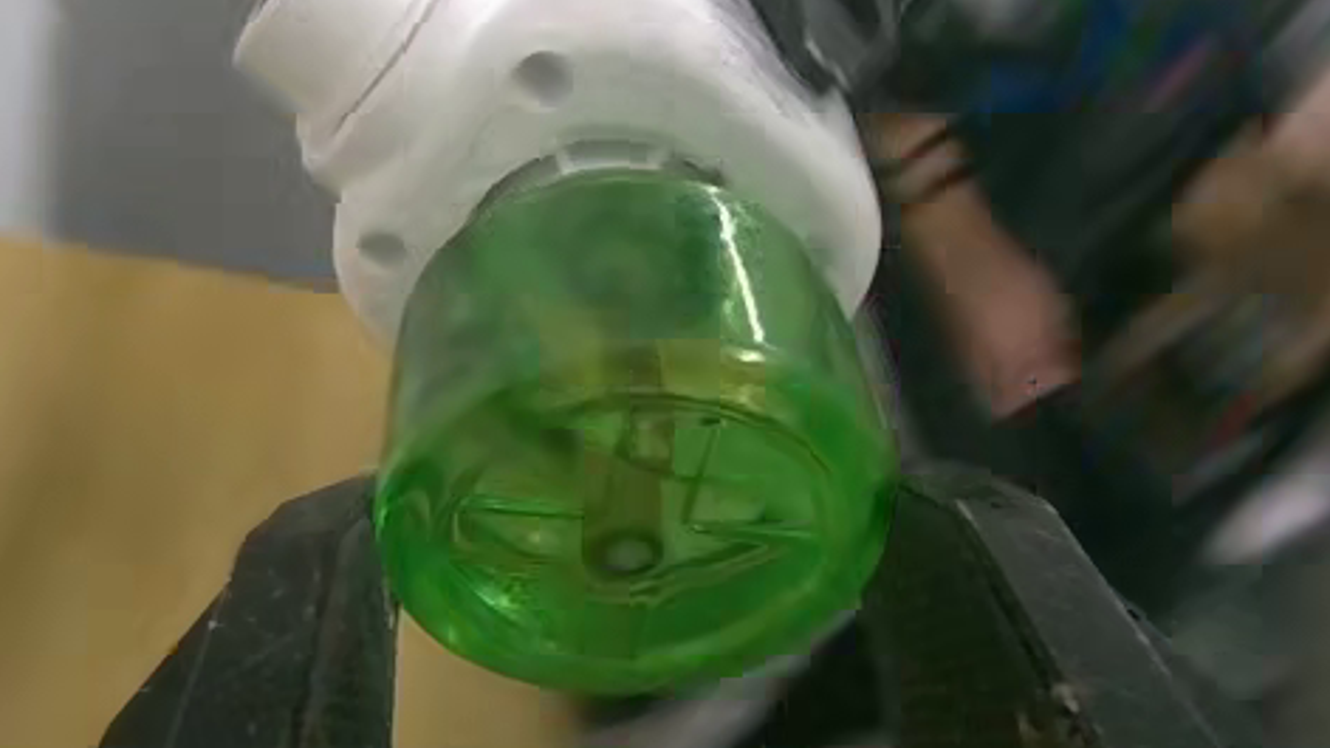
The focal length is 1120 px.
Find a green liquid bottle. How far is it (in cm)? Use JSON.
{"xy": [642, 464], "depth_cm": 8.9}
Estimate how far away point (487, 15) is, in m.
0.108
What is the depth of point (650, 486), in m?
0.090
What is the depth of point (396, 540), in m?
0.093
